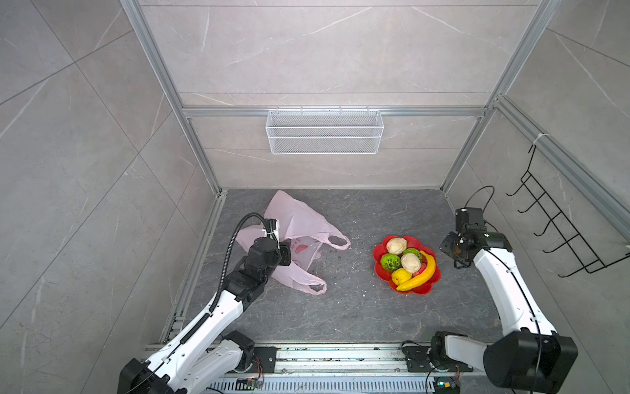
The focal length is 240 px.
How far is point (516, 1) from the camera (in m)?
0.70
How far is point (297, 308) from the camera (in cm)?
85.5
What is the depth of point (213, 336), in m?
0.48
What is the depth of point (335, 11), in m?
0.71
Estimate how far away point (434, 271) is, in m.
0.86
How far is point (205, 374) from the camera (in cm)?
51.9
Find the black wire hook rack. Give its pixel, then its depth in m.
(590, 263), 0.596 m
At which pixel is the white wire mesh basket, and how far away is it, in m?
(289, 135), 0.955 m
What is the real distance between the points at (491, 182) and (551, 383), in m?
0.75
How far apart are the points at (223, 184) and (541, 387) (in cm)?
128.5
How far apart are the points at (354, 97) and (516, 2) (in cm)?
52.7
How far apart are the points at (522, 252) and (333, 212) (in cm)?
71.4
